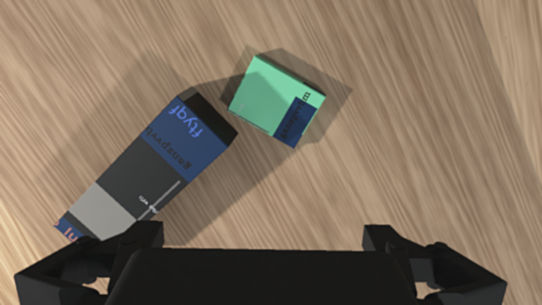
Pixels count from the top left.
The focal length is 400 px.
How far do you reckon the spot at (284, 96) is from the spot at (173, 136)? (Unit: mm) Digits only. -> 91
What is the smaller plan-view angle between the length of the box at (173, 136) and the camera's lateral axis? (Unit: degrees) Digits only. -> 44
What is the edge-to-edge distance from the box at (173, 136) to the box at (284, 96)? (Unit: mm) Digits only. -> 9
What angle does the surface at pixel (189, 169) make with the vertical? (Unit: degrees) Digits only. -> 90
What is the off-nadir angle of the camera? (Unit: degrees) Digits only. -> 22
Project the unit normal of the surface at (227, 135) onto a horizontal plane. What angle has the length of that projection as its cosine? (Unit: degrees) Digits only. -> 0
